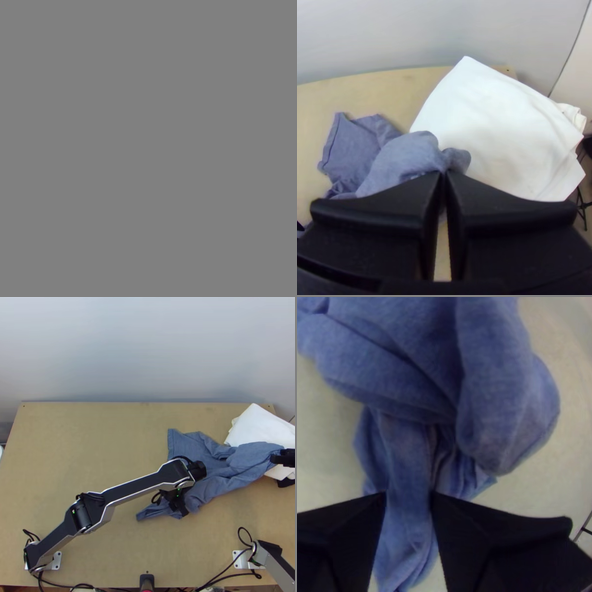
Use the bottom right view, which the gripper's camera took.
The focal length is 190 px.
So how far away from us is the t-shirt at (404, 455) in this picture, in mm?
About 111mm.
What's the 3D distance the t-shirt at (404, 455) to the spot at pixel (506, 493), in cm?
Roughly 9.7cm.
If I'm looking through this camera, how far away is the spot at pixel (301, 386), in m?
0.100m or so.
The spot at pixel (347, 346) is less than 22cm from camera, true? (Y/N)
Y
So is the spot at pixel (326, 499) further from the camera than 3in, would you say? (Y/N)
Y
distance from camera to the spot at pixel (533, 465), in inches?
Roughly 6.2in.
